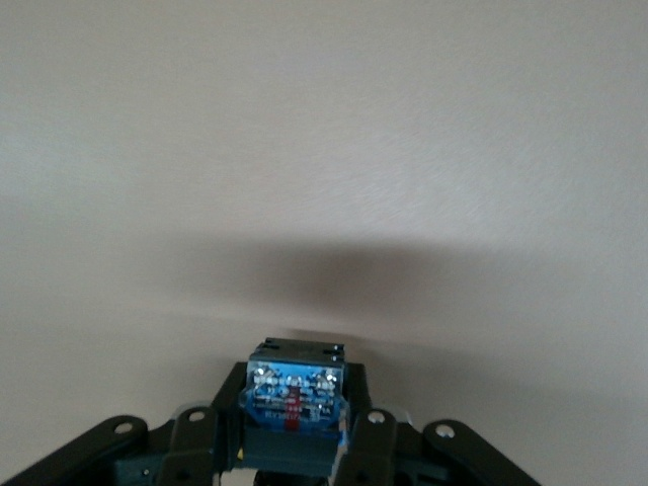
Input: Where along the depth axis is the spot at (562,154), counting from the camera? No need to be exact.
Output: The camera sees the spot at (562,154) at a depth of 17 centimeters.
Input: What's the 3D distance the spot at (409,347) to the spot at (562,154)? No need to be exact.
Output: A straight line from the spot at (409,347) to the spot at (562,154) would be 11 centimeters long.
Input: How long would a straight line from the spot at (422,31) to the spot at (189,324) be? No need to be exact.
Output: The estimated distance from the spot at (189,324) to the spot at (422,31) is 18 centimeters.
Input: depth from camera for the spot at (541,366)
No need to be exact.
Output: Along the camera's viewing axis, the spot at (541,366) is 17 centimeters out.
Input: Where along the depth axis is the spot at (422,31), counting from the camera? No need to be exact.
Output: The spot at (422,31) appears at a camera distance of 18 centimeters.
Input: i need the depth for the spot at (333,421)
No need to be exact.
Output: The range from the camera to the spot at (333,421) is 13 centimeters.
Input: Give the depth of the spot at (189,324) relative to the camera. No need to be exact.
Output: The depth of the spot at (189,324) is 20 centimeters.
